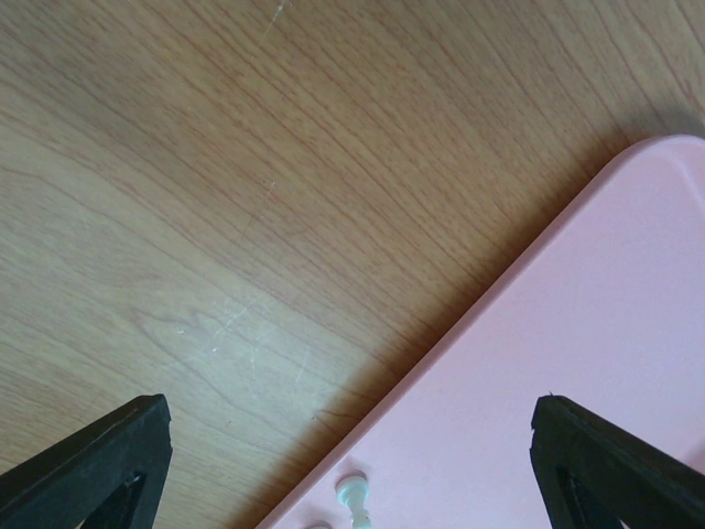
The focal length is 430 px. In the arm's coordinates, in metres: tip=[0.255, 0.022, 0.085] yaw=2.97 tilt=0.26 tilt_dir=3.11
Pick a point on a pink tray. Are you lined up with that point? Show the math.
Pink tray: pixel (593, 320)
Spot straight below the gripper: (300, 286)
Gap right in the image ≈ 0.136 m
Gap up in the image ≈ -0.032 m
Image right, in the arm's axes = (cos(yaw), sin(yaw)) = (cos(2.97), sin(2.97)) = (-0.985, 0.171)
Image up, in the arm's axes = (-sin(yaw), cos(yaw)) = (-0.171, -0.985)
Move = gap right × image right + gap up × image up = 0.136 × (-0.985, 0.171) + (-0.032) × (-0.171, -0.985) = (-0.128, 0.055) m
New position = tip + move = (0.255, 0.022) + (-0.128, 0.055) = (0.127, 0.077) m
Distance to move = √((-0.128)² + 0.055²) = 0.139 m
Lined up (within 0.02 m)? 0.139 ≥ 0.02, so no
